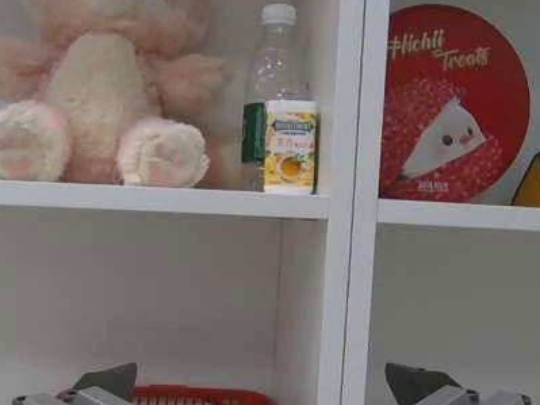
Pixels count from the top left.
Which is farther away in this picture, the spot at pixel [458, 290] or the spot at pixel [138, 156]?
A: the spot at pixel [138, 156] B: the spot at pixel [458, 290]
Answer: B
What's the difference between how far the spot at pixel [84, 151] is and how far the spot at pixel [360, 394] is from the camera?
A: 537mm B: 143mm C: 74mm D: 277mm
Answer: C
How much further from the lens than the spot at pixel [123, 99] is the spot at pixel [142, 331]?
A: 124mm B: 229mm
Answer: A
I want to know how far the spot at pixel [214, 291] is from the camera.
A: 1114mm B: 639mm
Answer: B
